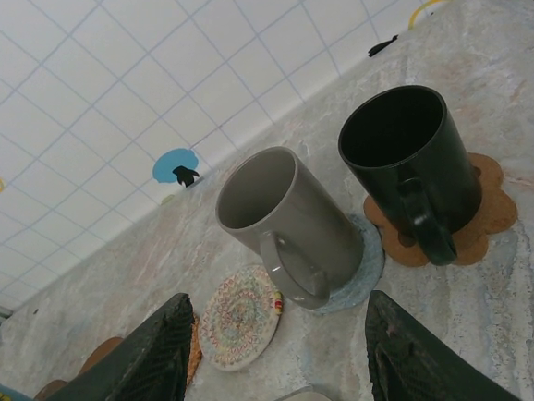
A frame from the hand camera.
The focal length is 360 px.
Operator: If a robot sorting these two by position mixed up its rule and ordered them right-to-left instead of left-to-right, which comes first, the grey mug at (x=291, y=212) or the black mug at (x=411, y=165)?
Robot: The black mug
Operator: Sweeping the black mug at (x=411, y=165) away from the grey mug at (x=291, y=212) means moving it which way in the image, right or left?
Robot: Right
